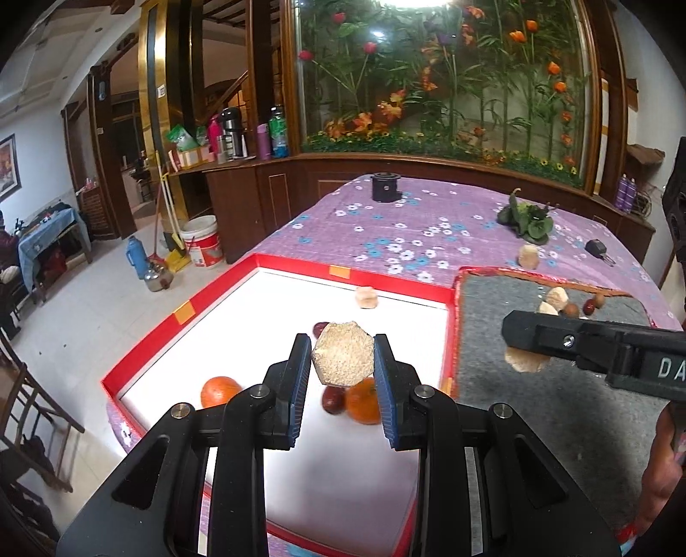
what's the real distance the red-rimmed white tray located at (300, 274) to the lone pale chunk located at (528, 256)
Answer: Approximately 34.3 cm
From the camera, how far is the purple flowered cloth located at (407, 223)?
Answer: Approximately 48.3 cm
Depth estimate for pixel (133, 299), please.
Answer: Approximately 157.9 cm
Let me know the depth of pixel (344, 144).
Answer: Approximately 136.2 cm
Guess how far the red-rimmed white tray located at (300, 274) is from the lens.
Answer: Approximately 33.5 cm
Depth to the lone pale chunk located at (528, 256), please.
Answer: Approximately 33.1 cm
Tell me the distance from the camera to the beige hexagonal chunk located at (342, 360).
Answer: Approximately 10.5 cm
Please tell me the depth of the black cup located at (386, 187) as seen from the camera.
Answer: Approximately 56.8 cm
